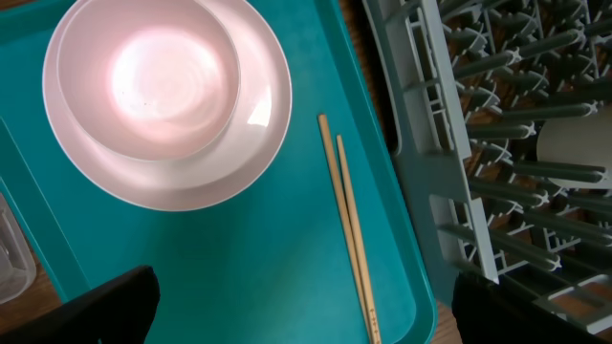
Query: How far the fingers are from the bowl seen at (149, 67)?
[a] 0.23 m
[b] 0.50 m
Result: a
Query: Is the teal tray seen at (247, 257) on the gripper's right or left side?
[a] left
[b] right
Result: a
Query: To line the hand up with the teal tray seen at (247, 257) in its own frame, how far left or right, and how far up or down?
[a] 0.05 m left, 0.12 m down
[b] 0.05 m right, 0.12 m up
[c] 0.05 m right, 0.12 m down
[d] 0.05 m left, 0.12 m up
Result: a
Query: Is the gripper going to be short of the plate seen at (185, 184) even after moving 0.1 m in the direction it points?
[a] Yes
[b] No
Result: a
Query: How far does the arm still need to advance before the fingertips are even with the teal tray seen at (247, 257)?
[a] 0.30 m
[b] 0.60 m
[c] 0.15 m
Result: c
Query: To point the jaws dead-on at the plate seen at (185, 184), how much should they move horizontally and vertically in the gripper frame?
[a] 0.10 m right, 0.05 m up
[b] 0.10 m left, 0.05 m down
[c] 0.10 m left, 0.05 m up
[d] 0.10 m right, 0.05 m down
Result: b
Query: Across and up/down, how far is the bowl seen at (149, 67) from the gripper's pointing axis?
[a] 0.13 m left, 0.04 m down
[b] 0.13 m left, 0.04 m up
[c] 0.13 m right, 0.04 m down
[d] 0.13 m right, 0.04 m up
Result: b
